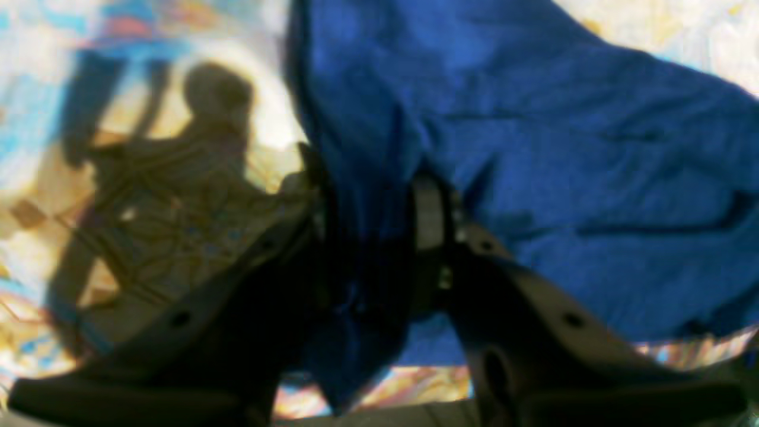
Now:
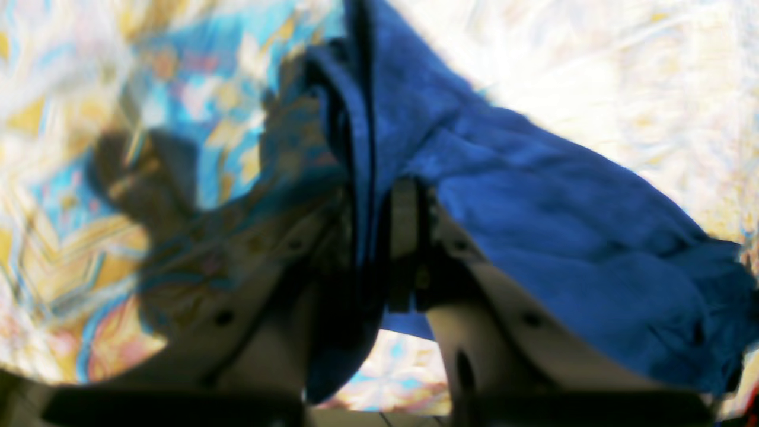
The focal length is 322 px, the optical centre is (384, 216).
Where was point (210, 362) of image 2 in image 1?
on the gripper
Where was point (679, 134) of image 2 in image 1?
out of view
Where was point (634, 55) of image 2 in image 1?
out of view
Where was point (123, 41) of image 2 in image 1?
out of view
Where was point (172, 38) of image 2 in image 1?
out of view
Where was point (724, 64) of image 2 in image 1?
out of view
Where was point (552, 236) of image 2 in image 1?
[576, 123]
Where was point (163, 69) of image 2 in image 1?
out of view
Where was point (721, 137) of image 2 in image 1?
out of view
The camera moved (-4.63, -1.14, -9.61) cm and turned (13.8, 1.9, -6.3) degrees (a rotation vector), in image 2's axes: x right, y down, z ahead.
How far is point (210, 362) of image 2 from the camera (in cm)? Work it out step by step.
Match in image 1: it moves with the camera, so can't triangulate
Depth by eye ≈ 5.3 cm
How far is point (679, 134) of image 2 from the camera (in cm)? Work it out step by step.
Match in image 1: out of view, so can't triangulate
Depth by eye ≈ 26.7 cm
